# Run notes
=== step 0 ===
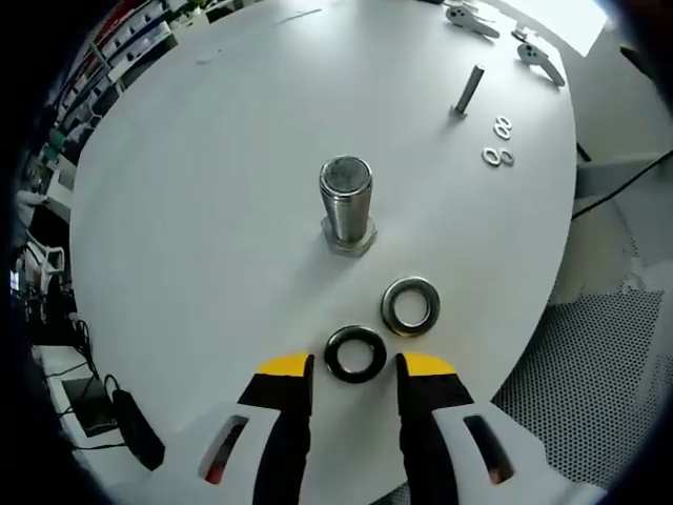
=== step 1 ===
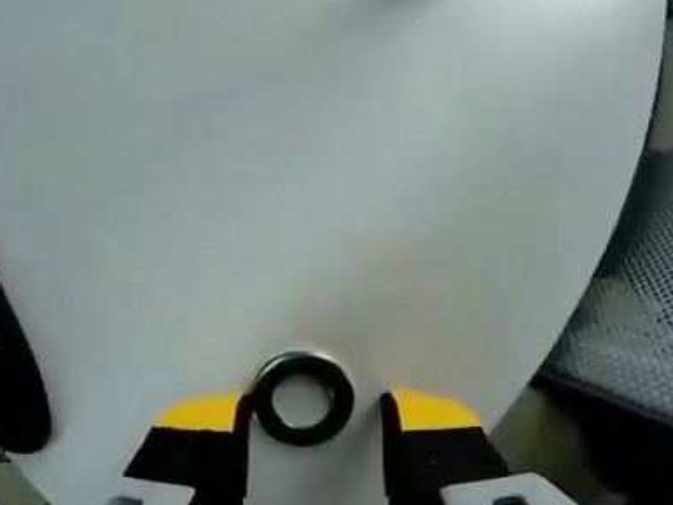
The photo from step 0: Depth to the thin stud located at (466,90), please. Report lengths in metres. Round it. 0.13 m.
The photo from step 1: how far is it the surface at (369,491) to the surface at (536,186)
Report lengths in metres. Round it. Close to 0.14 m.
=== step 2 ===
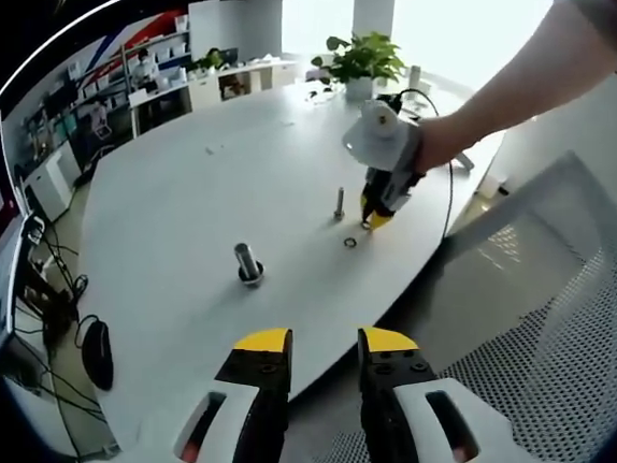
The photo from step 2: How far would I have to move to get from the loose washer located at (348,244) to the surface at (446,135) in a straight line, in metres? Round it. Best guess: 0.21 m.
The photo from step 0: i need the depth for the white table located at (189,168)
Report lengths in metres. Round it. Roughly 0.15 m from the viewpoint.
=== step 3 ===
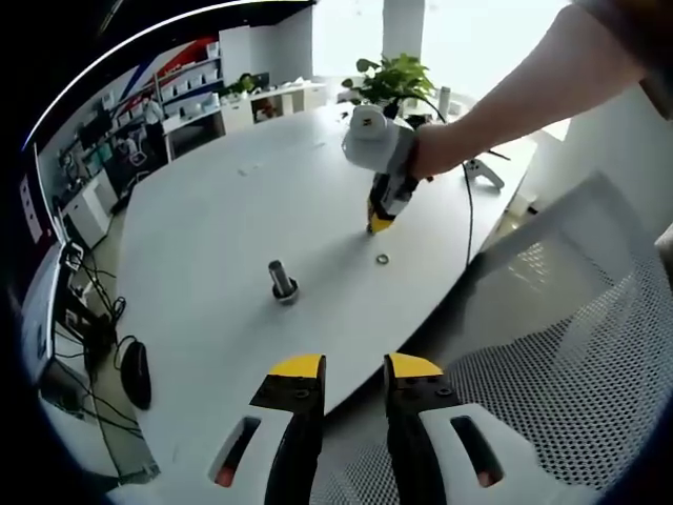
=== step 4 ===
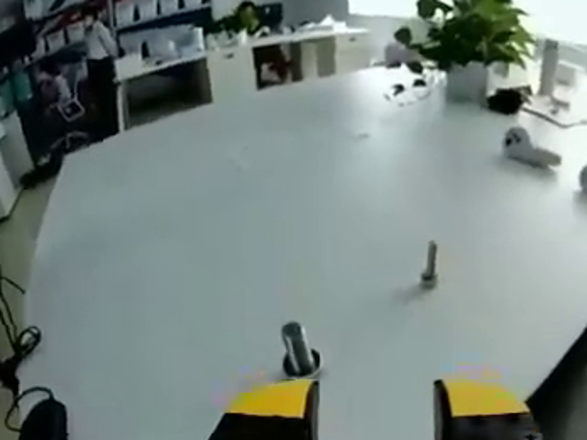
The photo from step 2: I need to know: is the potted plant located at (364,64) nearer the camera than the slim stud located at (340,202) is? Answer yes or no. No
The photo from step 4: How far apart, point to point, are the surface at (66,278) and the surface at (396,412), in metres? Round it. About 0.50 m.
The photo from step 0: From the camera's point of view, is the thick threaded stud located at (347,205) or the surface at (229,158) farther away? The surface at (229,158) is further.
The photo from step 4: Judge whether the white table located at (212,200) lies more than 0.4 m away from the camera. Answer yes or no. Yes
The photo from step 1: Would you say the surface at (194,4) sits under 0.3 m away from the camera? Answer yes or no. Yes
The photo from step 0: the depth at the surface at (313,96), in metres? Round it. Somewhere near 0.16 m.
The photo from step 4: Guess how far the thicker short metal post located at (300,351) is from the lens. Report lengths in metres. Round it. 0.28 m, roughly.
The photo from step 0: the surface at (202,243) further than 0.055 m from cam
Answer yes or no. Yes
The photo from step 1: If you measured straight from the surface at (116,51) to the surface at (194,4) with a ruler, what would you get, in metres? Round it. About 0.04 m, straight-line.
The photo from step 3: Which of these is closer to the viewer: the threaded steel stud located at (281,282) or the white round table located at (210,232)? It looks like the threaded steel stud is nearer.
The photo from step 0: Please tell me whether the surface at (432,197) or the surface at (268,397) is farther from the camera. The surface at (432,197) lies farther out.
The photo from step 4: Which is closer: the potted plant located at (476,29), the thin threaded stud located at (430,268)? The thin threaded stud is closer to the camera.
